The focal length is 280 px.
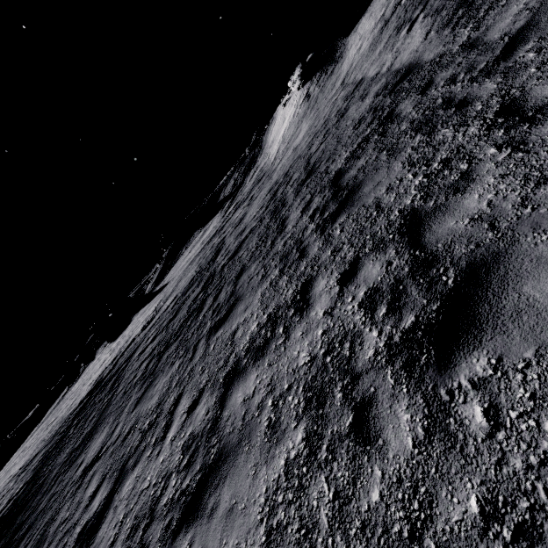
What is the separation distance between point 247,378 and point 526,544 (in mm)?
3840

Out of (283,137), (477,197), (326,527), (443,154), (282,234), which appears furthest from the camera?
(283,137)

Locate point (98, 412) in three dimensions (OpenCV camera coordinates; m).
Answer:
(-7.35, 5.81, 11.86)

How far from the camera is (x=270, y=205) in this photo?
39.3ft

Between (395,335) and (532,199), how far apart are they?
1980 millimetres

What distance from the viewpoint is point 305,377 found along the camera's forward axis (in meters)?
3.82

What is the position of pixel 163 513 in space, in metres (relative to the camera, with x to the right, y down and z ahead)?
(-1.68, 3.66, 4.32)

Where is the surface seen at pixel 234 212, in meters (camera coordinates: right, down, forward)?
(-2.73, -4.27, 19.68)

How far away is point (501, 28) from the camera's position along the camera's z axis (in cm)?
583

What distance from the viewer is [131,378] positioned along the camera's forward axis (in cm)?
1138

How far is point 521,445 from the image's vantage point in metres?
1.84

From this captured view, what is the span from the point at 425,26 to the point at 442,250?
1065 centimetres

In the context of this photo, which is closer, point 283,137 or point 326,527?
point 326,527

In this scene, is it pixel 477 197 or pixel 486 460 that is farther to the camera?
pixel 477 197

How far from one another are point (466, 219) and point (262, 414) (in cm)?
372

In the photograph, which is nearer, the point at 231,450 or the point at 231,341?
the point at 231,450

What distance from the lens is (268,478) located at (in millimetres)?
3240

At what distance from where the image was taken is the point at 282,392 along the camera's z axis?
3977 mm

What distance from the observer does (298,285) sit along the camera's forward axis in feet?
18.5

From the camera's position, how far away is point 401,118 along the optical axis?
6.94 meters

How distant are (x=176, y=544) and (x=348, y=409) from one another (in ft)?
9.98

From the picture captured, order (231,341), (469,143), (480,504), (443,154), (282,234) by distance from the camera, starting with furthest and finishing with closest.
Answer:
(282,234), (231,341), (443,154), (469,143), (480,504)

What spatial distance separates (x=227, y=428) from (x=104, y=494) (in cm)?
475
